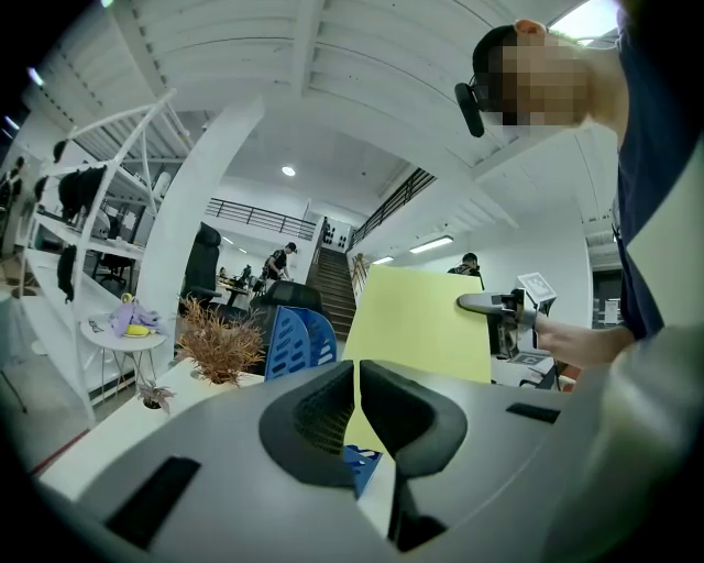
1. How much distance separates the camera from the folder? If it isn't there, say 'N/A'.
0.25m
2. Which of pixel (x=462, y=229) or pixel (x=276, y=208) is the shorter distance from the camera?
pixel (x=462, y=229)
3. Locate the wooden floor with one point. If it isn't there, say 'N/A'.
N/A
